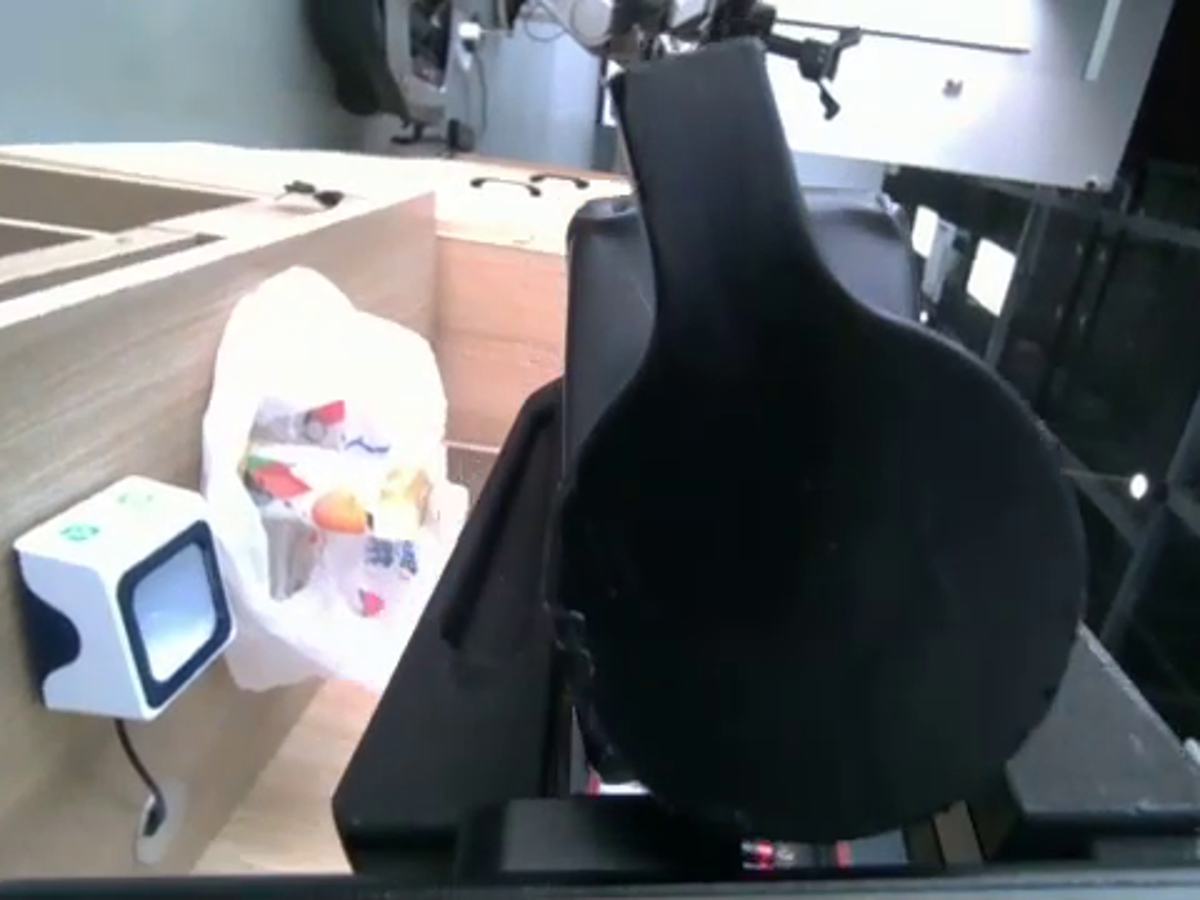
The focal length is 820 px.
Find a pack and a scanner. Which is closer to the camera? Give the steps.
Pack: pixel (338, 508), depth: about 61.2 cm
Scanner: pixel (126, 626), depth: about 43.9 cm
Comparison: 43.9 < 61.2
Closer to the camera: scanner
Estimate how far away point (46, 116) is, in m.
1.256
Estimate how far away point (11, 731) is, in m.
0.444
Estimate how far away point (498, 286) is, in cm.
104.0
